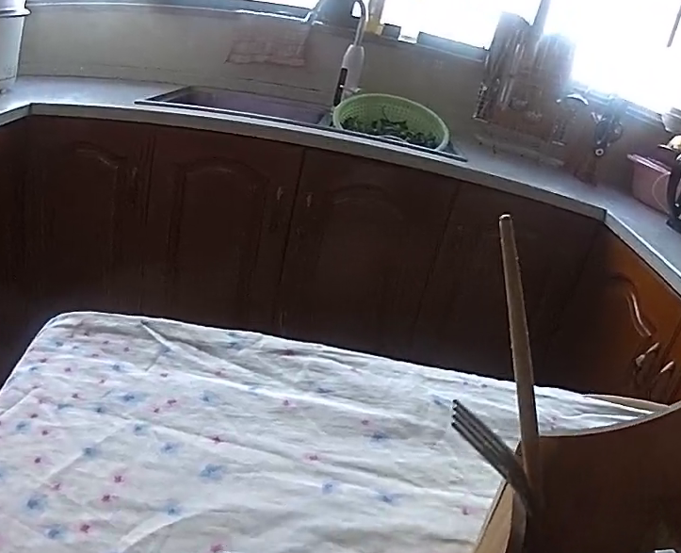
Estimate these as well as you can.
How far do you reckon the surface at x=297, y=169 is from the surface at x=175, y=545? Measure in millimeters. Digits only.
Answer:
1084
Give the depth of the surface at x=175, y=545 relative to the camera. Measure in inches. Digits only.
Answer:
11.8
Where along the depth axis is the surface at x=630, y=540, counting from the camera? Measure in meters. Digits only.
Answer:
0.212
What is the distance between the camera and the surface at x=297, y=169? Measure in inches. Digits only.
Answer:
51.6
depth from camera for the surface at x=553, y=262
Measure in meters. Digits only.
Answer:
1.348
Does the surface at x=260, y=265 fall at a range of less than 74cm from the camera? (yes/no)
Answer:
No.
